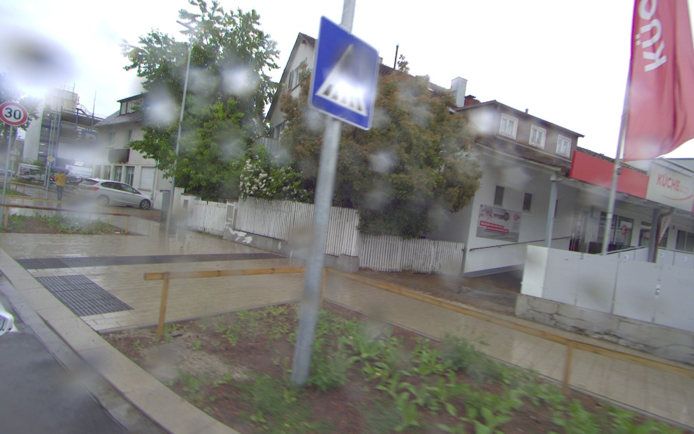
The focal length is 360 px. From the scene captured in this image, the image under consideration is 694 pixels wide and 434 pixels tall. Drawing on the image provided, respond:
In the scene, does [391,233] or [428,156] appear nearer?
[428,156]

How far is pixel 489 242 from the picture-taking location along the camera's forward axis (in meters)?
11.7

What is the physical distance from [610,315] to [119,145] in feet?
118

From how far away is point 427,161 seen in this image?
354 inches

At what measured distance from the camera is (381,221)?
30.6 ft

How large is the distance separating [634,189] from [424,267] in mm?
5817

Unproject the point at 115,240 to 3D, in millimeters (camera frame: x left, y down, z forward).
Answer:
(6314, 357, 9656)

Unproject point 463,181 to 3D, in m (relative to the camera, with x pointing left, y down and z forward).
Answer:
(-2.94, -1.11, 9.13)

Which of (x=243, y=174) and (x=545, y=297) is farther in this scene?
(x=243, y=174)

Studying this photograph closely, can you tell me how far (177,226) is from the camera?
1514 cm

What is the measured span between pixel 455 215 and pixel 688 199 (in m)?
6.80

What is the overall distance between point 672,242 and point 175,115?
91.0 ft

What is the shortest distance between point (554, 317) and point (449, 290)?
97.5 inches

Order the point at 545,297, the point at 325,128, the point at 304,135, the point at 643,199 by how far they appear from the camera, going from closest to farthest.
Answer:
1. the point at 325,128
2. the point at 545,297
3. the point at 304,135
4. the point at 643,199

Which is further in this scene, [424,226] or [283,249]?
[283,249]

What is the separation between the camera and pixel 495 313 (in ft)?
22.6

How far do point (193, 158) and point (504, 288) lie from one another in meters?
13.1

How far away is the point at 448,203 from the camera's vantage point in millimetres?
9353

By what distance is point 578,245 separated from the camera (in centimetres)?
1603

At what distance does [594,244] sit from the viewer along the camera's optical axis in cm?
1581

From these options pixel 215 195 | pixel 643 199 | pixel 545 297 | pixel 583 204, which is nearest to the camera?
pixel 545 297

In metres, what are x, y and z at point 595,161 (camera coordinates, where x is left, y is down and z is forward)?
(-5.93, -1.50, 8.56)

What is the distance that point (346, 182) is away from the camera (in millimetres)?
8850
